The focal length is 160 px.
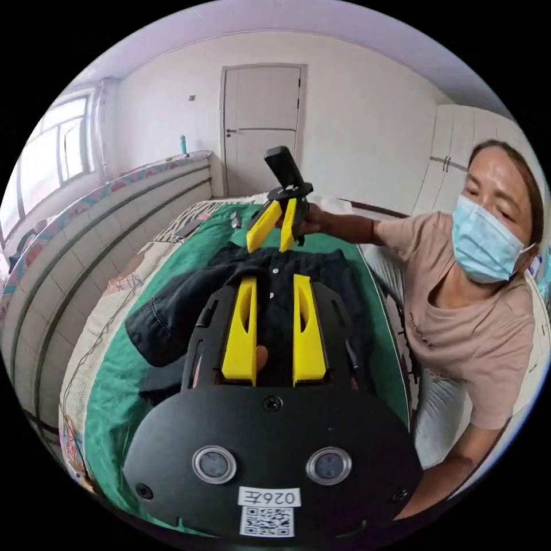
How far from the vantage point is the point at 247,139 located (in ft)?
5.578

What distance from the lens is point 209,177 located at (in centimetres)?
207.0

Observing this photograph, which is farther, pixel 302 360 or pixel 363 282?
pixel 363 282

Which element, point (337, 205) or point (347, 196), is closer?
point (337, 205)

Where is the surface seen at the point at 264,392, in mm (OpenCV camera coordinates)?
(-5, 40, 50)

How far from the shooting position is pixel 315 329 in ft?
0.267

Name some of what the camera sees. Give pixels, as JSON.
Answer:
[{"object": "jacket", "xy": [189, 298]}, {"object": "green blanket", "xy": [117, 390]}]

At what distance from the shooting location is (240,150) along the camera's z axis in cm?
181.7

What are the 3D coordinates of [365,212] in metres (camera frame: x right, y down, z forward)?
(1.437, -1.131, 2.297)

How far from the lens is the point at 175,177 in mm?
1352

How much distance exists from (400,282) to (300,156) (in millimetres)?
2210

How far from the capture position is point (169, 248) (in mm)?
609

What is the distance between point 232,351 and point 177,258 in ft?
1.979

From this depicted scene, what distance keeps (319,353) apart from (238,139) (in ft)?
8.621

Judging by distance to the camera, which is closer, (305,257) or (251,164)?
(305,257)

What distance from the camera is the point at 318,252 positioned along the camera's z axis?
0.629 metres

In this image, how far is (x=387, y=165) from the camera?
1.703m

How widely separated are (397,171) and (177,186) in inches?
119.30
